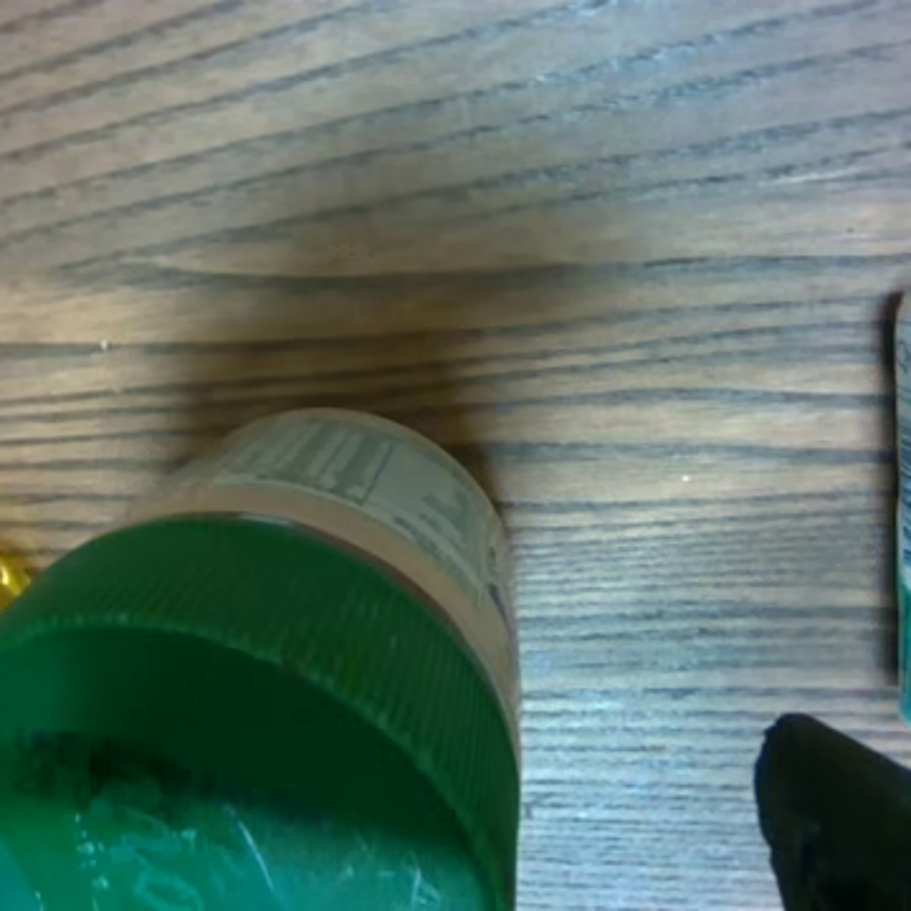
the green-lidded jar from gripper fingertips = 1 inch
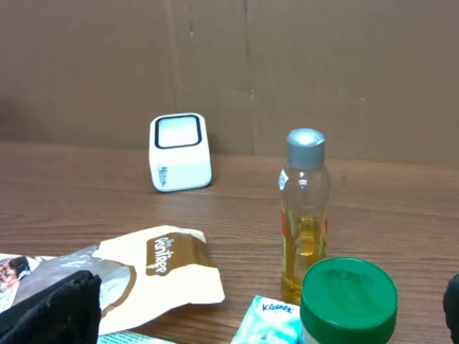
the green packet from gripper fingertips = 9 inches
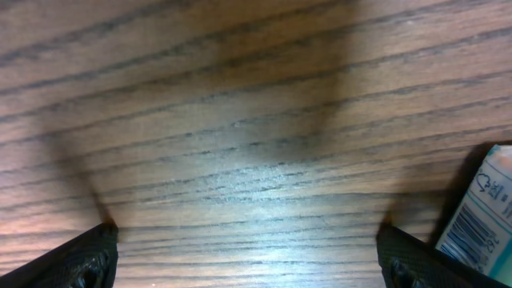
the pale green printed packet from gripper fingertips = 3 inches
